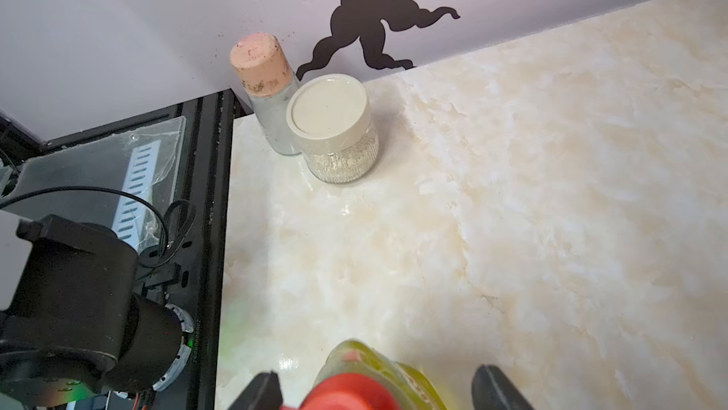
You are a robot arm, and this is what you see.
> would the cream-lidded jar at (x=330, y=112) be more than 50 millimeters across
yes
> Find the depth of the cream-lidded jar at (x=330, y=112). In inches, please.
approximately 12.4 inches
